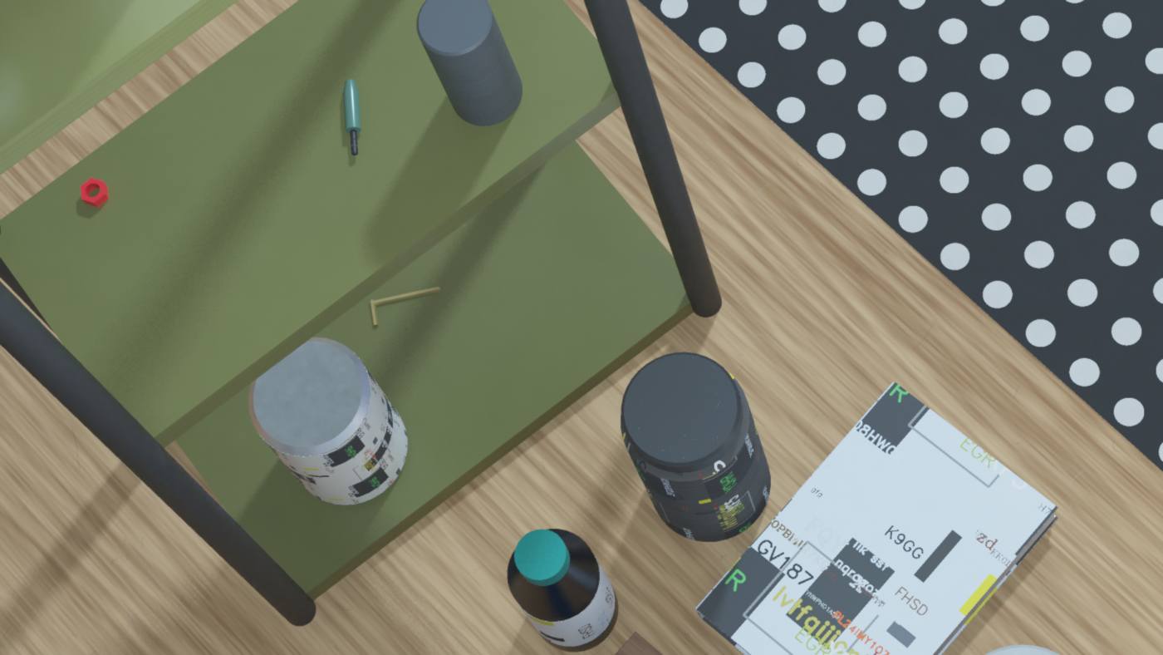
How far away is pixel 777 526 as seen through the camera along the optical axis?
168.6 cm

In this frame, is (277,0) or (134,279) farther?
(277,0)

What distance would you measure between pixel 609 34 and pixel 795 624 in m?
0.438

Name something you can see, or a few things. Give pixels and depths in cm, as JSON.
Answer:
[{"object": "cylinder", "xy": [470, 59], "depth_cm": 139.2}, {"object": "can", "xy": [330, 423], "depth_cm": 164.2}]

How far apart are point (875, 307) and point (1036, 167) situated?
719mm

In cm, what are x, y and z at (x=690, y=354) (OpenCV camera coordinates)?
(6.2, 1.5, 159.5)

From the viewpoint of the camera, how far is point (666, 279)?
1.758 meters

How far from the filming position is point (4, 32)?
1.166 metres

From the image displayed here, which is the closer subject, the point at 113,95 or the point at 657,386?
the point at 657,386

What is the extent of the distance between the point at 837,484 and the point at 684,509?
0.104m

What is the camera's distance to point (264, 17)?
1.889 m

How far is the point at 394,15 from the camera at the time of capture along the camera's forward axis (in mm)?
1497

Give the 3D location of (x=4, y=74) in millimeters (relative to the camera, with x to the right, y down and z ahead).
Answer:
(-239, -105, 1159)

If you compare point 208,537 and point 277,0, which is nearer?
point 208,537

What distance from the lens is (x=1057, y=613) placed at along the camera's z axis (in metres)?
1.664

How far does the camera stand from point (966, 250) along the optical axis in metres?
2.409

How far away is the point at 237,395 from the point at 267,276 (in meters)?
0.334

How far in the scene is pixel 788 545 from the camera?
66.18 inches
